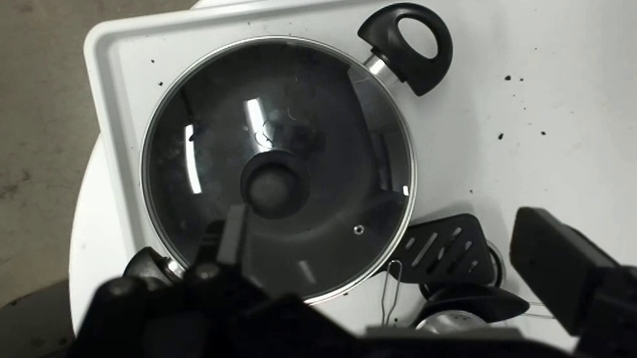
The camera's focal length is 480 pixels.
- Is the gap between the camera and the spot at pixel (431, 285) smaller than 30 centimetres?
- no
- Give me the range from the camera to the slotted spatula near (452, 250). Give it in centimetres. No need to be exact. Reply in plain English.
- It's roughly 51 centimetres from the lens.
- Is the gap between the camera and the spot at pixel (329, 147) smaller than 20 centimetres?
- no
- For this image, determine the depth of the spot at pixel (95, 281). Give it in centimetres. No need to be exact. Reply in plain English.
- The spot at pixel (95, 281) sits about 58 centimetres away.
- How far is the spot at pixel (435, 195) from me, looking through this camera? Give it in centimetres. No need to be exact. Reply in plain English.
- Roughly 54 centimetres from the viewpoint.
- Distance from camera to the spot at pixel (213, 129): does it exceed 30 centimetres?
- yes
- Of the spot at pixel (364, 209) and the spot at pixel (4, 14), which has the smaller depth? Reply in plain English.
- The spot at pixel (364, 209) is closer to the camera.
